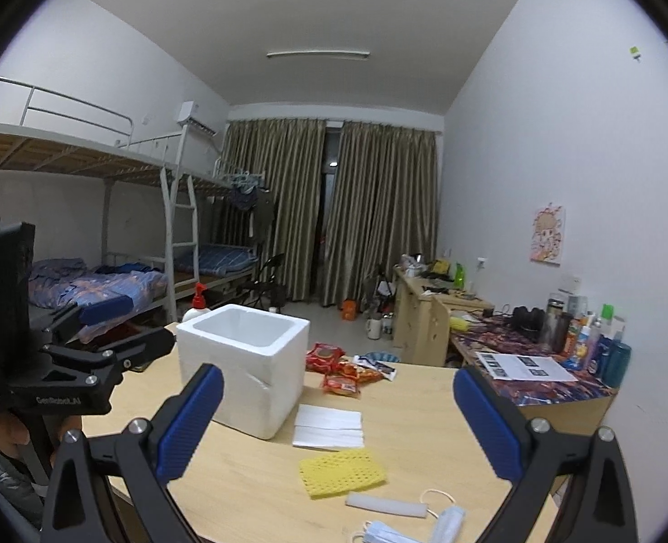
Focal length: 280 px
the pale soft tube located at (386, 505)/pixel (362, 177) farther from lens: pixel (362, 177)
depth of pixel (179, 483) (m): 0.24
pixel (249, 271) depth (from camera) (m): 3.67
